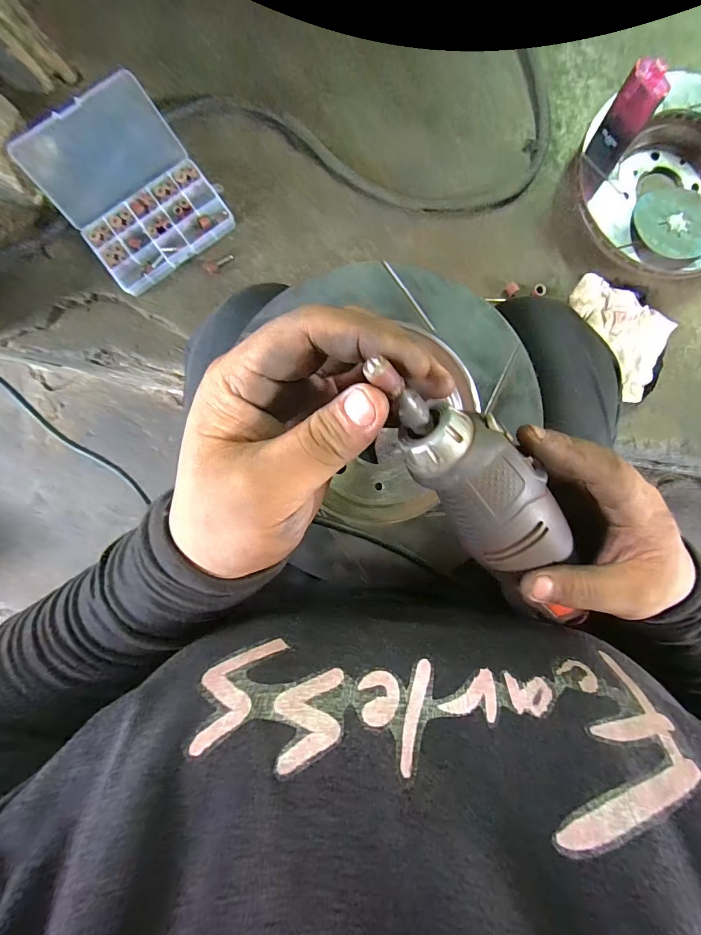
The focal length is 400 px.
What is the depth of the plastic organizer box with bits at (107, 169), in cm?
50.8
